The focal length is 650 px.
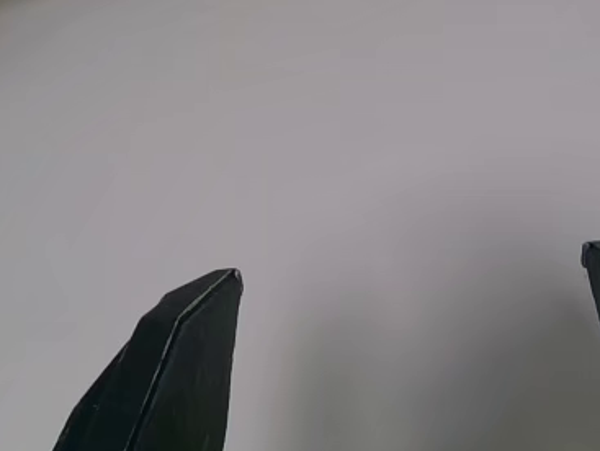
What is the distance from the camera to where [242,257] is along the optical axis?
21.2 cm

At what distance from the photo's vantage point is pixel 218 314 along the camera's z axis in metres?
0.11

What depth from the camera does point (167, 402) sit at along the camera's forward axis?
0.288 feet

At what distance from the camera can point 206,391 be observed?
0.337 feet

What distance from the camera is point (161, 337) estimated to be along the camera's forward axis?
9.6 cm

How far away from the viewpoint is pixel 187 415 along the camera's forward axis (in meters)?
0.09

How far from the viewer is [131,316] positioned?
0.20 metres
